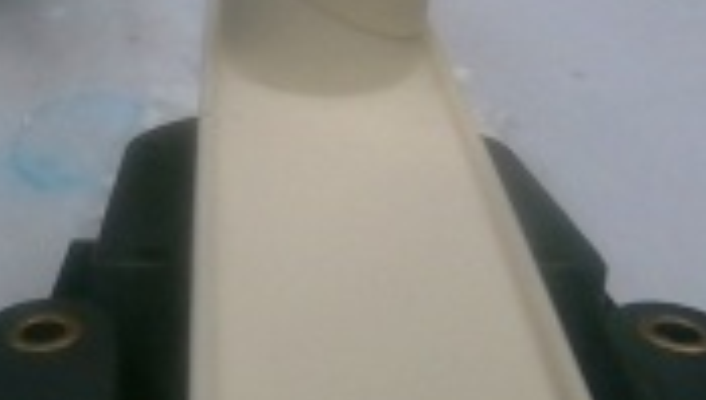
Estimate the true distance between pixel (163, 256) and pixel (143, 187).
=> 1.2 cm
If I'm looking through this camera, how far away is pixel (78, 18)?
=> 28.9 cm
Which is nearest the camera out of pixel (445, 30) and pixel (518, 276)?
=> pixel (518, 276)
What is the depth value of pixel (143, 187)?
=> 9.3 cm
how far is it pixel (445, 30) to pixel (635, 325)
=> 24.9 cm
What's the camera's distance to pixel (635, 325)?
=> 7.9 cm
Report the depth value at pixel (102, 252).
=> 8.2 cm
